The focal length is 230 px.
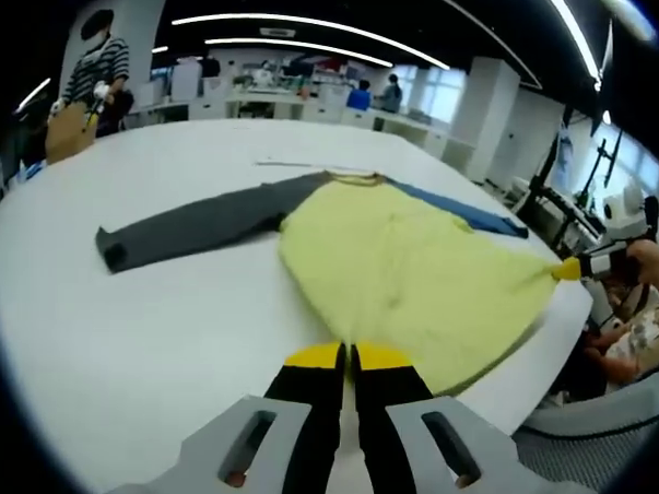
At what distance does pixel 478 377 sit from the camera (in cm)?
15.9

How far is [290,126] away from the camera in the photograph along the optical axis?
0.820 m

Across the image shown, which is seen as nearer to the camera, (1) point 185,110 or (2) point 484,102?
(1) point 185,110

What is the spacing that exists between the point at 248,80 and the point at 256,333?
18.525 ft

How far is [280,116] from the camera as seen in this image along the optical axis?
3.968m

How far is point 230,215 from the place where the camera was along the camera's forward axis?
0.297 metres

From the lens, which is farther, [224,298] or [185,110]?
[185,110]

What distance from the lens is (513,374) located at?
0.162m

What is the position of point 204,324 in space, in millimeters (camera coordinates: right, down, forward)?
(-112, 68, 178)

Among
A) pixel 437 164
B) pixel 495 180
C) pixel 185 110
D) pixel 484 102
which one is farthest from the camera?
pixel 495 180

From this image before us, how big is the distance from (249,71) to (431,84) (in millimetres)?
4273

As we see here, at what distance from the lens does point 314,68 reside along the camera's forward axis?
4.370 meters

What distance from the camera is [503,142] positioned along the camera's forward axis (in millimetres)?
3234

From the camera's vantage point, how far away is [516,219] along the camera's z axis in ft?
1.742

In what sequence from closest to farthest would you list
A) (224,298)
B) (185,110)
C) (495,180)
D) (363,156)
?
(224,298) → (363,156) → (185,110) → (495,180)

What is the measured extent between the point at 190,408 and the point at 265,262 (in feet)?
0.560

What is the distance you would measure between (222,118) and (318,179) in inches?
82.35

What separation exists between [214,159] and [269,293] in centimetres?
40.5

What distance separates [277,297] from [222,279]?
6.4 cm

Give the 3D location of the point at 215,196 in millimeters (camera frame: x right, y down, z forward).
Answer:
(-184, -81, 335)

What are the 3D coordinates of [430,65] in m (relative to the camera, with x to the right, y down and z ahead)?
(2.295, -4.361, 3.859)

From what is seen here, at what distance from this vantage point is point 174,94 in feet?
4.978

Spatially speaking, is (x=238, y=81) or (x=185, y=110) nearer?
(x=185, y=110)
